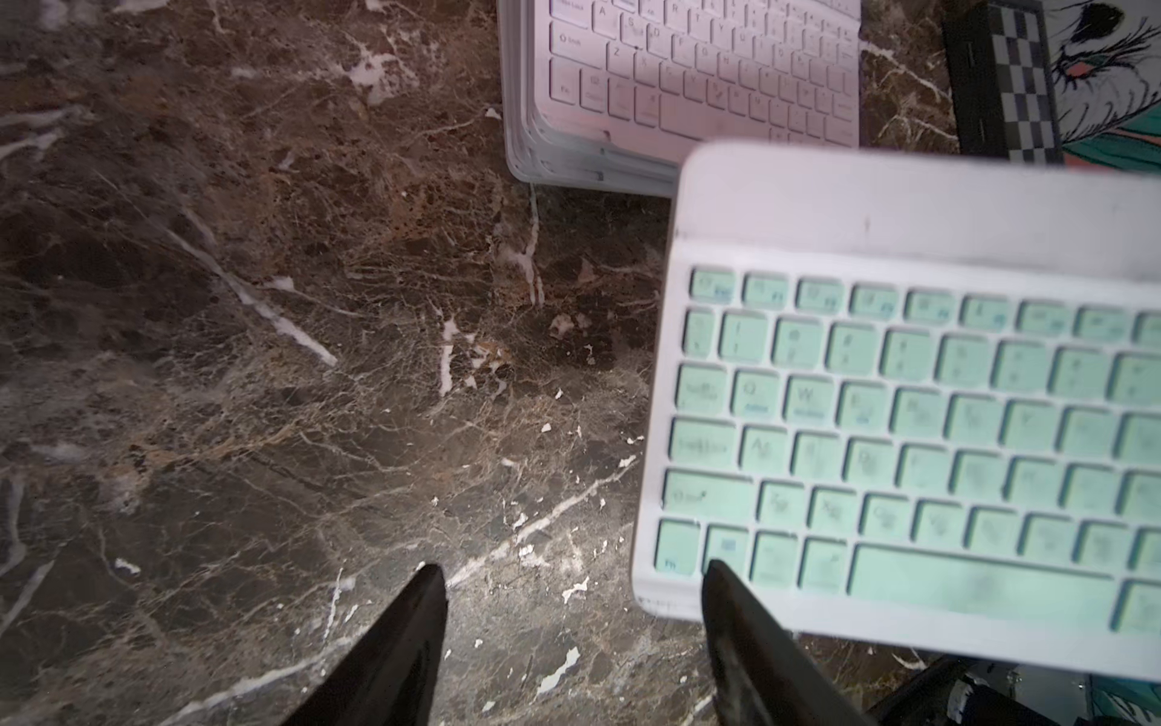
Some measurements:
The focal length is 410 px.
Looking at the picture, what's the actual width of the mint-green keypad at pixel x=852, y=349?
about 0.6 inches
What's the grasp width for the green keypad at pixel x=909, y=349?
about 0.6 inches
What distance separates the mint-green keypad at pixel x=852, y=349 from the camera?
about 5.1 inches
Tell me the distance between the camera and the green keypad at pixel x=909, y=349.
about 5.1 inches
